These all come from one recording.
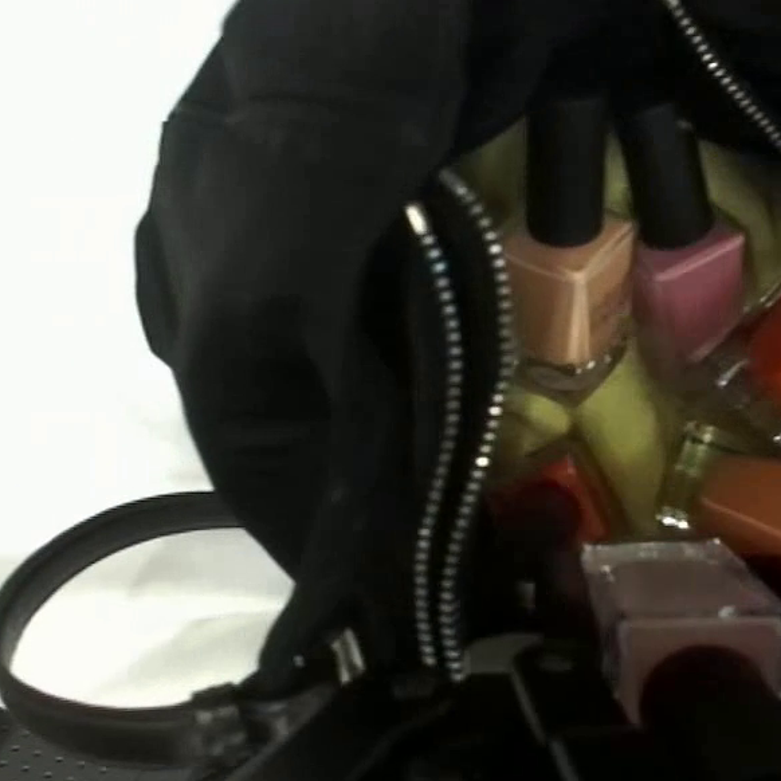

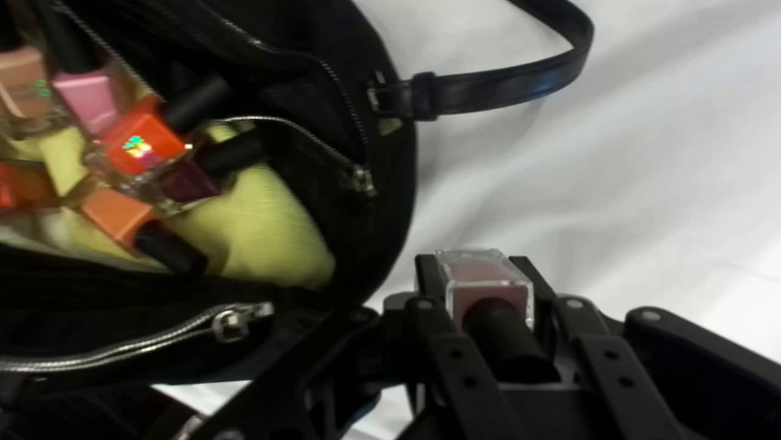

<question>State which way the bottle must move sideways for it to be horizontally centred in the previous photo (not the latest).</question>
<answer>left</answer>
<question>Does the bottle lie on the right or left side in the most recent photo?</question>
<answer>left</answer>
